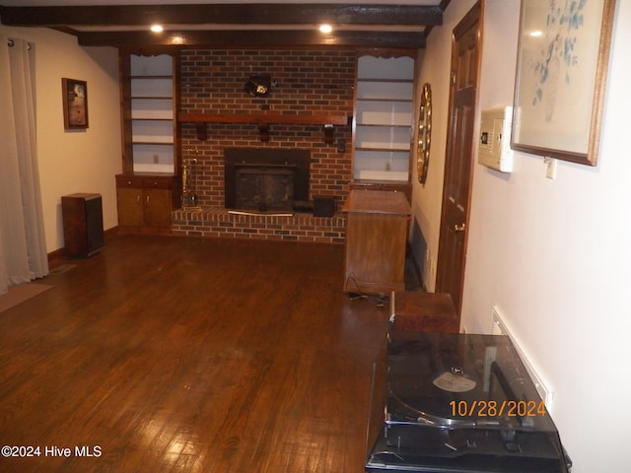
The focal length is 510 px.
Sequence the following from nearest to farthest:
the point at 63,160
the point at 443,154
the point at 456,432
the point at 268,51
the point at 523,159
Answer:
the point at 456,432 → the point at 523,159 → the point at 443,154 → the point at 63,160 → the point at 268,51

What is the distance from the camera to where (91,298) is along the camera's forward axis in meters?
4.10

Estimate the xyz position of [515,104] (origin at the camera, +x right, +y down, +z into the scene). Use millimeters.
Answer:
(739, -487, 1879)

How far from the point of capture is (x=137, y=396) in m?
2.60

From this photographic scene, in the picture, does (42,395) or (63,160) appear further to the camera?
(63,160)

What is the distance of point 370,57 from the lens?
6.28 meters

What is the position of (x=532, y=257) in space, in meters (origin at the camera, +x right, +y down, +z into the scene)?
(0.70, 0.07, 1.64)

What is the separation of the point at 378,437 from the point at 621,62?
100cm

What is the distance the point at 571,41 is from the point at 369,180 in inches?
197

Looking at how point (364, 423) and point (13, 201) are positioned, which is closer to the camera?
point (364, 423)

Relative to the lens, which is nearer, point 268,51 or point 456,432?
point 456,432

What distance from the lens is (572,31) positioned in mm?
1337

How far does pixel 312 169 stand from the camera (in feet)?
21.6

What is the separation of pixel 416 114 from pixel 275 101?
1.81 meters

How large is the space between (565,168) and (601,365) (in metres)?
0.54

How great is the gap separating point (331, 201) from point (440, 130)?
8.14 ft

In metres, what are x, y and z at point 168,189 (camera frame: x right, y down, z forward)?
(-1.84, -0.58, 6.34)

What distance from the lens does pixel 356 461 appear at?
2.15 metres

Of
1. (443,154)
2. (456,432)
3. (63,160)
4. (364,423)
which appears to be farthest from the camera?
(63,160)

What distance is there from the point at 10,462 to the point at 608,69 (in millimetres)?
2489

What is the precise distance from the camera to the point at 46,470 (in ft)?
6.68

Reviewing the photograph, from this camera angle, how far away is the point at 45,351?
3100 millimetres

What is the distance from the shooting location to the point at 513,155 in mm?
1919
